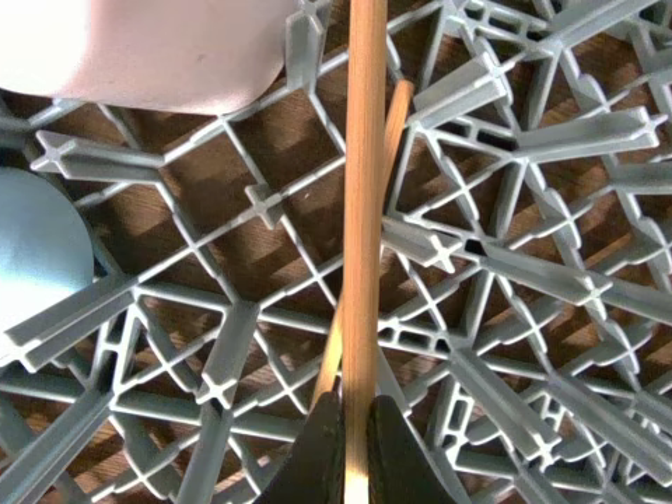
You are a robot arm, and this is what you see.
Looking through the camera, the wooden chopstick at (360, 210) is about 9.0 cm away.
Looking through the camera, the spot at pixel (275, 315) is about 20.9 cm away.
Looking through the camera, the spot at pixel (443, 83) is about 19.2 cm away.
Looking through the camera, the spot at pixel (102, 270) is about 20.4 cm away.
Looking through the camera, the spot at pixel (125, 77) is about 11.8 cm away.
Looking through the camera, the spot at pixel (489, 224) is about 21.6 cm away.
